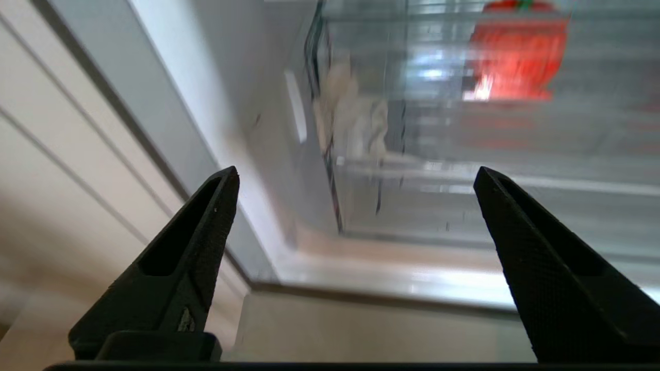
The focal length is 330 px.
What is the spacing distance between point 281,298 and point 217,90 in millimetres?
177

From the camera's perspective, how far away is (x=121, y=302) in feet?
0.23

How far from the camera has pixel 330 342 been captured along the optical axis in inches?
9.49

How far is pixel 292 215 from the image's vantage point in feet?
0.70

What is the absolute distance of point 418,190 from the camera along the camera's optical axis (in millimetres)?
232

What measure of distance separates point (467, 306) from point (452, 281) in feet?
0.11

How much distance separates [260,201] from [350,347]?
0.13m

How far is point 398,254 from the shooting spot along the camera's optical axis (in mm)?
229

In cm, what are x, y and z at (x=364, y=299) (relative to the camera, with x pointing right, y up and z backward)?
(2.6, -8.9, -25.7)

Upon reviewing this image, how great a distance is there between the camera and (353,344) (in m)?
0.24

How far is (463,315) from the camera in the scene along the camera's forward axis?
0.24 m

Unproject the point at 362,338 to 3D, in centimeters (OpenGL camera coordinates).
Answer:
(2.3, -11.1, -24.1)

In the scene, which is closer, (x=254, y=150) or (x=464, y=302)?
(x=254, y=150)

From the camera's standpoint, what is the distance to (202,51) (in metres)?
0.12

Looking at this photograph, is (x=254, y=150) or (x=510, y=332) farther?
(x=510, y=332)

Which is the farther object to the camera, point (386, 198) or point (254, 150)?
point (386, 198)

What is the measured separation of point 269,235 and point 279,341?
0.275 feet
